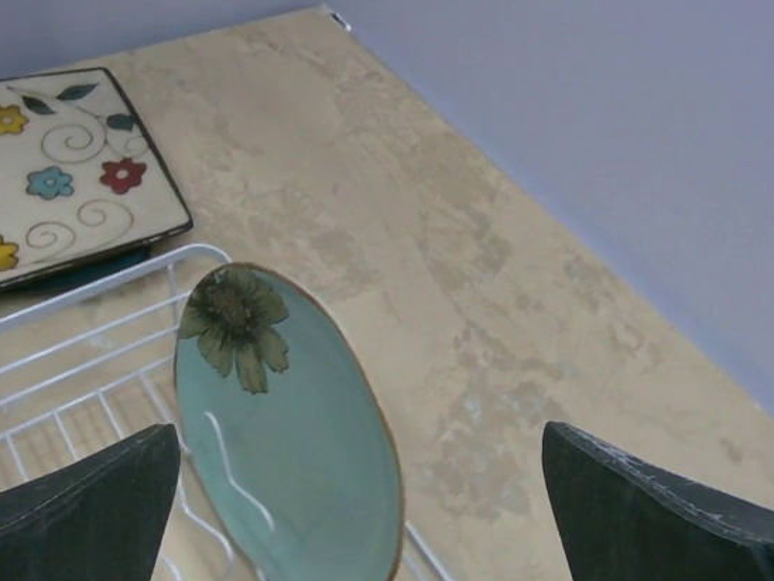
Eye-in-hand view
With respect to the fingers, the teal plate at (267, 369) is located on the left.
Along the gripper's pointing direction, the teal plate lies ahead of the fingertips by 14.3 centimetres.
